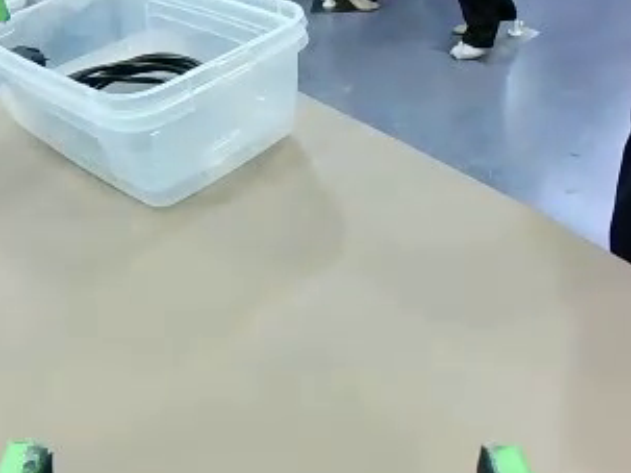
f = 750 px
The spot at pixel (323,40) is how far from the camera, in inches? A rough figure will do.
120

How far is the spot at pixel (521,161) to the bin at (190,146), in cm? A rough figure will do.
181

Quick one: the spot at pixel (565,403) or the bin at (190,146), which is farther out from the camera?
bin at (190,146)

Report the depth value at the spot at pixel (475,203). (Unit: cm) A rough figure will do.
60

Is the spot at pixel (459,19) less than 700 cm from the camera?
yes

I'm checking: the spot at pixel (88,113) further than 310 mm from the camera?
yes

